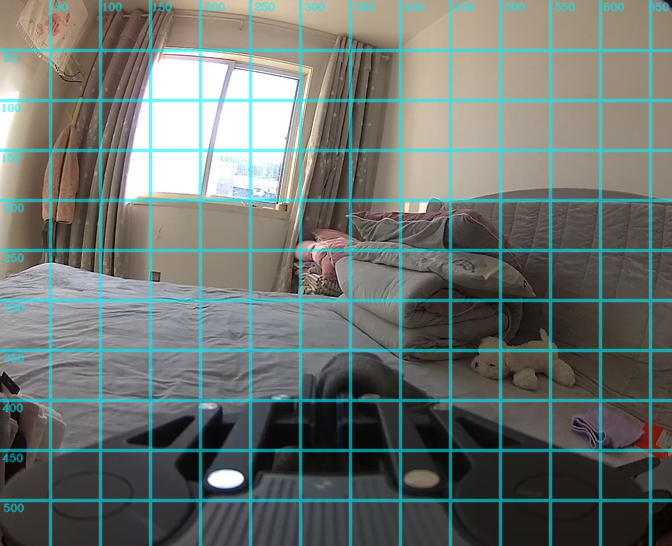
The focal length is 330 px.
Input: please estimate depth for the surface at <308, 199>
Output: 2.58 m
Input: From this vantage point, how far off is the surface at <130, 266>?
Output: 2.29 m
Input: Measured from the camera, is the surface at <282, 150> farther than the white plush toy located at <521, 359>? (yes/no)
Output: yes
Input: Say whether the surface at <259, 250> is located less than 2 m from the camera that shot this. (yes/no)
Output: no
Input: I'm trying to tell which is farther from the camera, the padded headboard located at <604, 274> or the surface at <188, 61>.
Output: the surface at <188, 61>
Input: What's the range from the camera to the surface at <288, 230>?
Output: 2.64 m
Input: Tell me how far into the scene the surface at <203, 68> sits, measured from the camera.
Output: 2.33 m
